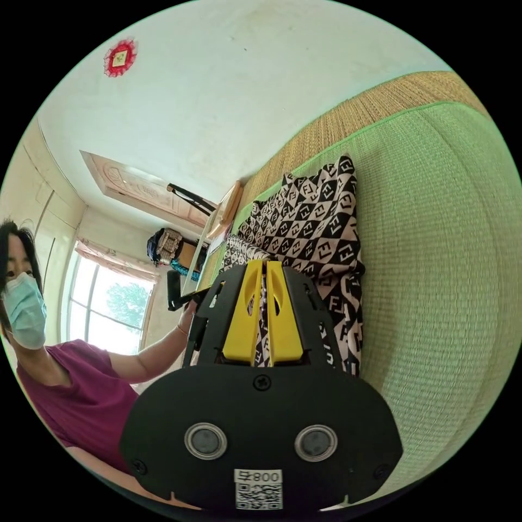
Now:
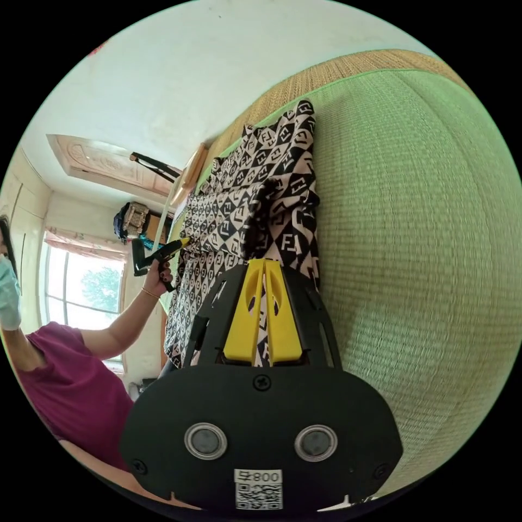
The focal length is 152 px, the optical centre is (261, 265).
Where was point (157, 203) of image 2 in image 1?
[192, 232]
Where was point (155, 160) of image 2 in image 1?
[191, 193]
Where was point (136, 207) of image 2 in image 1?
[170, 233]
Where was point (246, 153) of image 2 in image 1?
[287, 203]
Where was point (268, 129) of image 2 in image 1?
[309, 181]
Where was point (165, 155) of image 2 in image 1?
[201, 189]
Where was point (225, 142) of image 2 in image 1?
[262, 184]
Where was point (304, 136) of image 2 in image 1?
[349, 199]
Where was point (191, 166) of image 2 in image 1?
[228, 203]
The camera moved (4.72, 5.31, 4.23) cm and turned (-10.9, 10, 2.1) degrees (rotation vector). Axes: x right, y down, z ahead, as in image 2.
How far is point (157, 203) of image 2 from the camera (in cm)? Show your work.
Same point in image 1: (192, 232)
Lens distortion: too large to triangulate
Depth ≈ 225.5 cm
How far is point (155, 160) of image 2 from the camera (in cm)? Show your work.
Same point in image 1: (191, 193)
Lens distortion: too large to triangulate
Depth ≈ 112.3 cm
